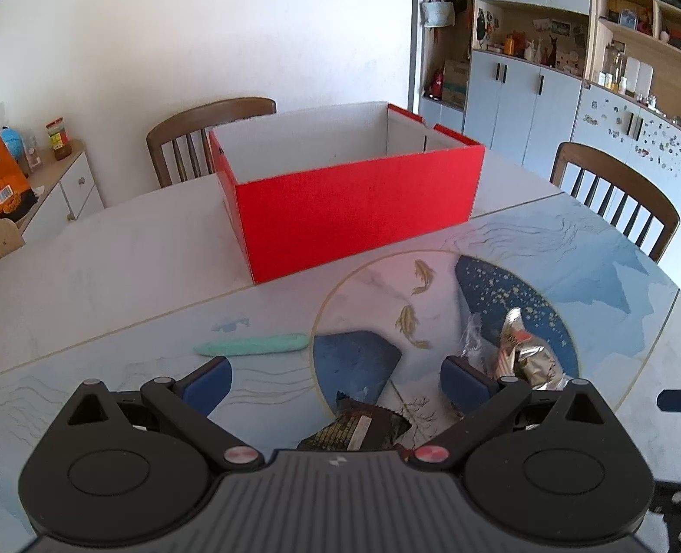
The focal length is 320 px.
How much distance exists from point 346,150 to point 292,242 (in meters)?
0.255

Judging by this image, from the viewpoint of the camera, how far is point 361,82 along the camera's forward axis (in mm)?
1111

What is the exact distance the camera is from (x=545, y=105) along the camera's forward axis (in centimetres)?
162.2

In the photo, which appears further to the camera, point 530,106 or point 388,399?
point 530,106

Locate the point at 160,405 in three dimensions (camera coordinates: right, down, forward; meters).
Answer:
(-0.049, 0.035, 0.073)

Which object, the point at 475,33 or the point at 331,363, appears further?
the point at 475,33

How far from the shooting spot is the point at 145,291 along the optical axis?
0.988ft

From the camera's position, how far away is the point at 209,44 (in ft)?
2.607

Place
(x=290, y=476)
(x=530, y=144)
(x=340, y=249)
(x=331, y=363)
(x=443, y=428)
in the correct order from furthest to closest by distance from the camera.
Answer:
(x=530, y=144) > (x=340, y=249) > (x=331, y=363) > (x=443, y=428) > (x=290, y=476)

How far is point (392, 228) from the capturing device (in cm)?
34.1

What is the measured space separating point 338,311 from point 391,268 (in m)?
0.078

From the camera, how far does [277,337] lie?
26.0cm

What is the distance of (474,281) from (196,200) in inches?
15.51

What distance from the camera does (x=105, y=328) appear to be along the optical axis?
0.261 meters

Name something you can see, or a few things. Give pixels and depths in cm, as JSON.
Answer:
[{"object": "open red box", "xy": [353, 209], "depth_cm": 29.9}, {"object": "mint-green strip", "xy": [253, 345], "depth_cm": 25.4}, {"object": "silver foil packet", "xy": [527, 353], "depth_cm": 18.6}, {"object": "dark snack wrapper", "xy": [358, 431], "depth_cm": 15.9}]

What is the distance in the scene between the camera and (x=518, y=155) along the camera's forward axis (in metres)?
2.034

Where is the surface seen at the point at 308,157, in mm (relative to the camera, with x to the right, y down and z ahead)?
(-47, -178, 460)

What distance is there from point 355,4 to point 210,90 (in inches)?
24.34
